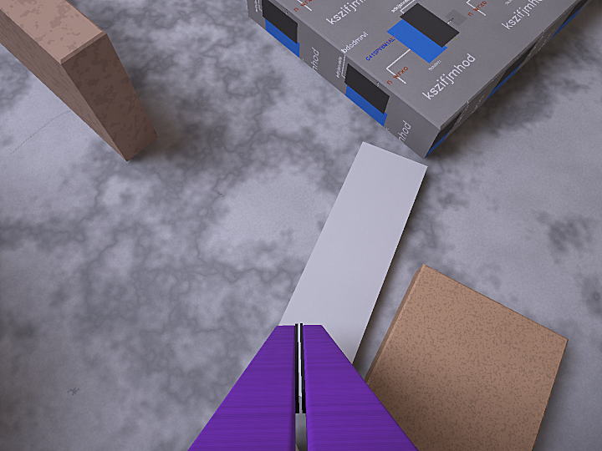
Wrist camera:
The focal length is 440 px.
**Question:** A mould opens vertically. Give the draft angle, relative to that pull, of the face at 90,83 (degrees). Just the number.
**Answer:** 0

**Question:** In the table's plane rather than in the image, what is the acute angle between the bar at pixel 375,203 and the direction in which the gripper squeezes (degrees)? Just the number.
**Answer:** 65

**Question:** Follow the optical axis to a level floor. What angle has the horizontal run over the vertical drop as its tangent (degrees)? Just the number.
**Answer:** 22

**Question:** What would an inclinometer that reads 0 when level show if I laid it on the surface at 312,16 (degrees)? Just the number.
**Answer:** 0

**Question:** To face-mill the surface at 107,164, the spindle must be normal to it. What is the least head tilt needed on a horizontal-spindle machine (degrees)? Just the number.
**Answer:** 90

